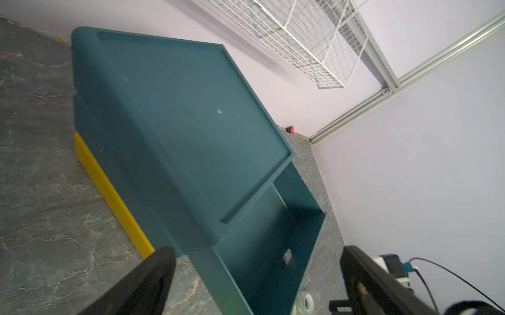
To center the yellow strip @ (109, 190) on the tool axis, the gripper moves 20 cm to the left and 6 cm down.
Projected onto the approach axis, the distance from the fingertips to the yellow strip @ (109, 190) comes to 13 cm.
